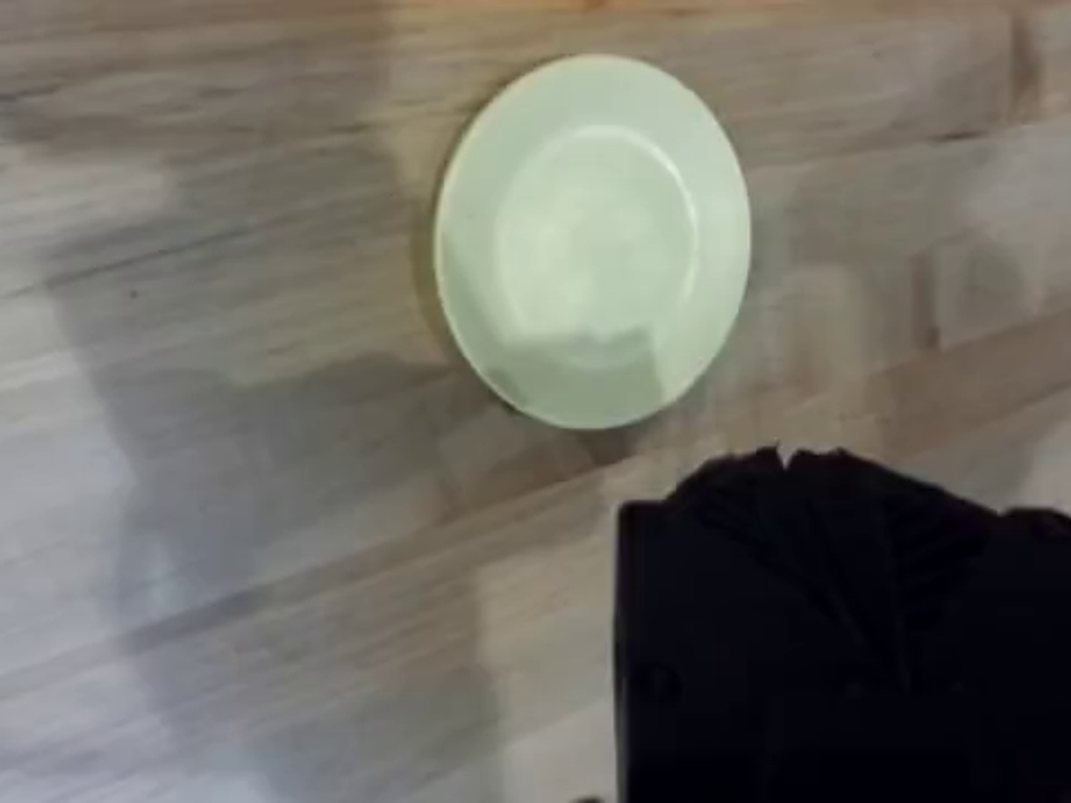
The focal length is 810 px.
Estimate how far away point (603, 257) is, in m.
0.263
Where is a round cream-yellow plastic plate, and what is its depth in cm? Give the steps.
Position in the image: (592, 210)
Endpoints: (593, 56), (593, 427)
Size in pixels = 427 - 56 = 371 px
True size ≈ 11.5 cm
Depth = focal length · true size / size in pixels = 810 · 11.5 / 371 = 25.1 cm
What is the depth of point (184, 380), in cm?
21.1
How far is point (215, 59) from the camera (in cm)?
19.9
